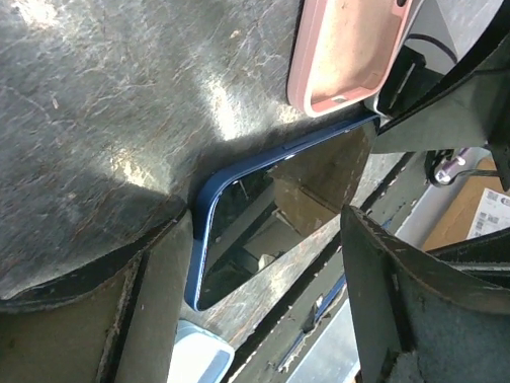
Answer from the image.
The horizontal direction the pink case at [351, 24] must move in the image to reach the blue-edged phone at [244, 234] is left.
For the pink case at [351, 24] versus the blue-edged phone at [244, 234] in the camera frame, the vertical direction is up.
